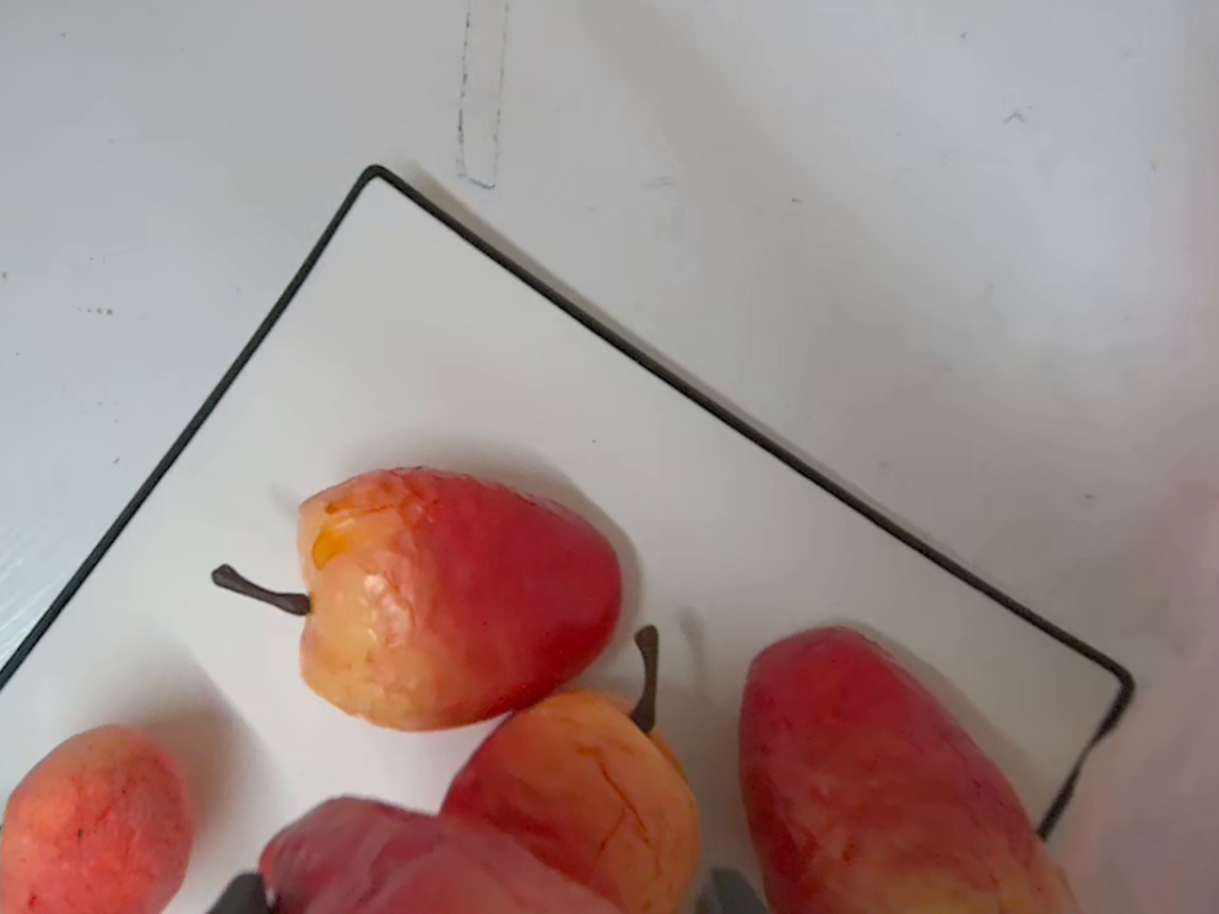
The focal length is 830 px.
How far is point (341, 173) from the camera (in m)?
0.24
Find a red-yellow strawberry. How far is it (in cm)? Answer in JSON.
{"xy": [916, 891], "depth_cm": 14.7}
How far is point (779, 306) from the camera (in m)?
0.23
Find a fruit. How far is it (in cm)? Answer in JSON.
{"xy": [466, 584], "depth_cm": 16.6}
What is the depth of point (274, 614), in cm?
20.6
